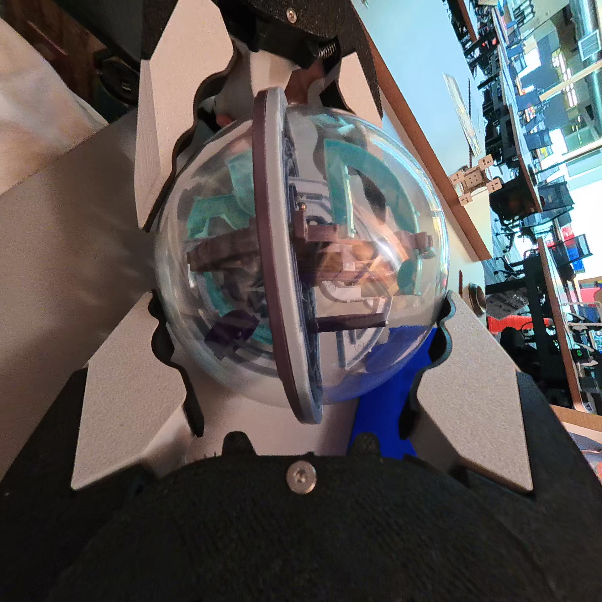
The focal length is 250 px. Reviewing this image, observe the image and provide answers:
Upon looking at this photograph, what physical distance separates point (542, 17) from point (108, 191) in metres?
7.311

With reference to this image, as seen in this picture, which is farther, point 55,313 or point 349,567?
point 55,313

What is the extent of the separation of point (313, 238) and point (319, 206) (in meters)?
0.013

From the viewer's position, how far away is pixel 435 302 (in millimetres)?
108

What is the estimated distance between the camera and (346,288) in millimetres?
88

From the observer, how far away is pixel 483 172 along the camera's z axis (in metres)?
0.607

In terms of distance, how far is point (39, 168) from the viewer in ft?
0.606

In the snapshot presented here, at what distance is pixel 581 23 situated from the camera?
4.008 m

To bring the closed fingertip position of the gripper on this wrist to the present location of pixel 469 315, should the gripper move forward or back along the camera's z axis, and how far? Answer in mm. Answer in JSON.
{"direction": "back", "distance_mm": 51}

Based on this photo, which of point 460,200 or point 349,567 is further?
point 460,200

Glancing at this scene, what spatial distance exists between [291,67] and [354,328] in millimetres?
163

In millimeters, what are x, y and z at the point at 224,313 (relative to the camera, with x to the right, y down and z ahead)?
(-28, 5, 93)

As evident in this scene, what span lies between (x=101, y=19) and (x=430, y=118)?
663 mm

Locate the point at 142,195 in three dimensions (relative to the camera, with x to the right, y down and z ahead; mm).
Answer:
(-70, -46, 111)

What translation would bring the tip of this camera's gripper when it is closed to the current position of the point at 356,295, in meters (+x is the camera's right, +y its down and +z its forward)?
(0.020, 0.012, -0.063)

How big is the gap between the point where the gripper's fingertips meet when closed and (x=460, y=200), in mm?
667

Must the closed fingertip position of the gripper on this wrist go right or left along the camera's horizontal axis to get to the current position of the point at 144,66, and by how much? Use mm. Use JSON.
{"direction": "left", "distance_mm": 63}

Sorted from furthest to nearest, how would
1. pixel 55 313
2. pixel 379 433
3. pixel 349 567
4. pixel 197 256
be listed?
pixel 379 433
pixel 55 313
pixel 197 256
pixel 349 567

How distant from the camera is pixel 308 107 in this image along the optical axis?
4.22 inches

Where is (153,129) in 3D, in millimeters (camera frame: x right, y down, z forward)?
(-61, -71, 105)

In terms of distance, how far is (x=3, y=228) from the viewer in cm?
13.2

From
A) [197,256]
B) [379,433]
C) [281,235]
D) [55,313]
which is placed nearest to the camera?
[281,235]

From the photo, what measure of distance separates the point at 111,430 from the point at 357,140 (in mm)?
123

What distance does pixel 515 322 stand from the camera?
113.24 inches

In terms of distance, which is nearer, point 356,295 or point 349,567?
point 349,567

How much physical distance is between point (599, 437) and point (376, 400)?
301 mm

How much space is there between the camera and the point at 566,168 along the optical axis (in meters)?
4.371
